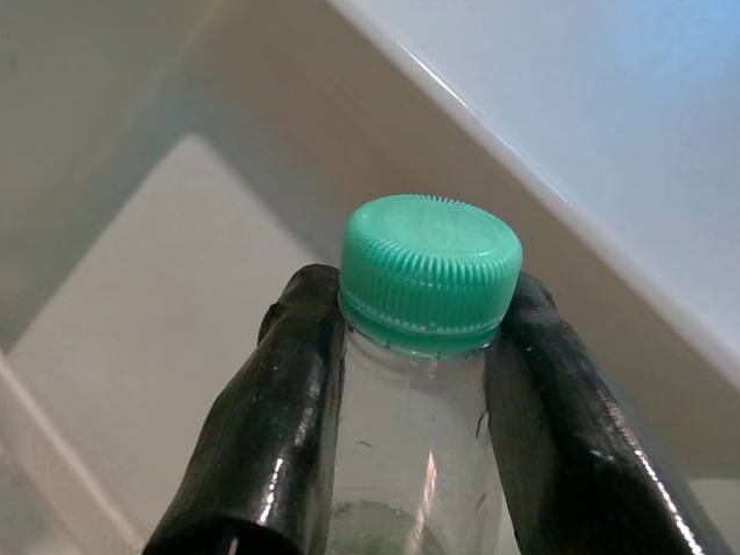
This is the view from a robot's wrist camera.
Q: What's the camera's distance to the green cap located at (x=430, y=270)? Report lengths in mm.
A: 70 millimetres
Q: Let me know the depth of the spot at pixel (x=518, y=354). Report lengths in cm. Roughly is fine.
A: 7 centimetres
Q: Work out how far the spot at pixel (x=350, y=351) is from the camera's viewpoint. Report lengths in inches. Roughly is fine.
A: 3 inches
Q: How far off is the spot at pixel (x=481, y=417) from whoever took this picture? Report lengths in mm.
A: 89 millimetres
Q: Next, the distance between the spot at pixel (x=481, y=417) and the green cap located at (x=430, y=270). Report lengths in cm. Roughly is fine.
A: 4 centimetres
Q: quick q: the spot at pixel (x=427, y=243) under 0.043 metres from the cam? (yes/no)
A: No
